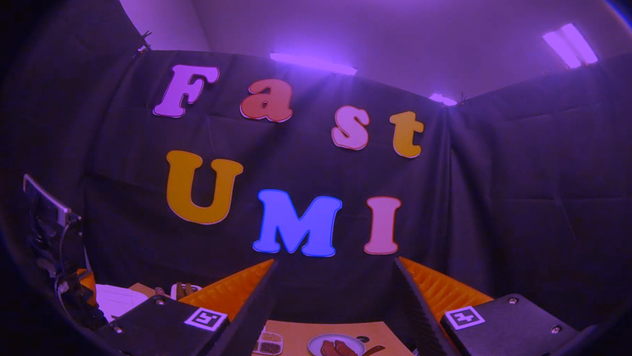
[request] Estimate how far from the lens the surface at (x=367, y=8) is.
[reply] 1637 mm
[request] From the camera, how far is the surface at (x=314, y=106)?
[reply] 1018 mm
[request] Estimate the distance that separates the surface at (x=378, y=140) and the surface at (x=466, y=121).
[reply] 552 mm
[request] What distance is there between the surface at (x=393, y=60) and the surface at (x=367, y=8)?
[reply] 988 mm
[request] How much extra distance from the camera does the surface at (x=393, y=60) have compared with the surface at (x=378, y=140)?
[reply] 1391 mm
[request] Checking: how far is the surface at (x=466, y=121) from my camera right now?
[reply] 1017 mm
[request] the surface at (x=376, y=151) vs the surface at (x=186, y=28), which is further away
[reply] the surface at (x=186, y=28)
